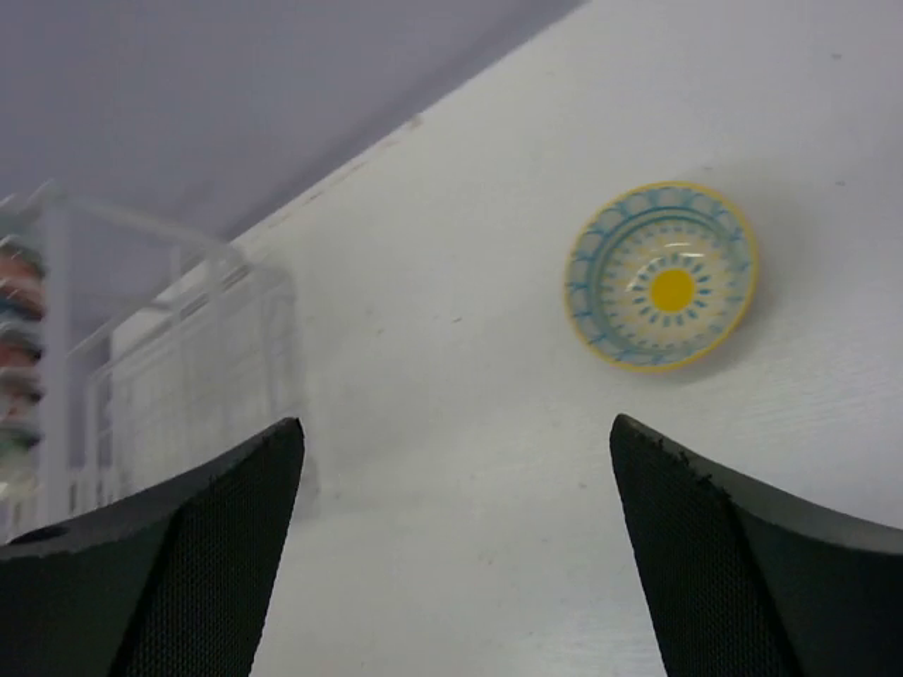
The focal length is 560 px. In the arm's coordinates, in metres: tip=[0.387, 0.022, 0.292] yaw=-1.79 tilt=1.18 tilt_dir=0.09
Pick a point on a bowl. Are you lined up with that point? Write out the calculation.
Bowl: pixel (663, 267)
Where the gripper would land if it went straight down: (708, 442)
Gap right in the image ≈ -0.017 m
Gap up in the image ≈ 0.121 m
Image right, in the arm's axes = (cos(yaw), sin(yaw)) = (cos(-1.79), sin(-1.79)) = (-0.217, -0.976)
Image up, in the arm's axes = (-sin(yaw), cos(yaw)) = (0.976, -0.217)
Move = gap right × image right + gap up × image up = -0.017 × (-0.217, -0.976) + 0.121 × (0.976, -0.217) = (0.122, -0.010) m
Goal = tip + move = (0.387, 0.022) + (0.122, -0.010) = (0.509, 0.012) m
Length of the move = √(0.122² + (-0.010)²) = 0.122 m
Lined up (within 0.02 m)? 0.122 ≥ 0.02, so no
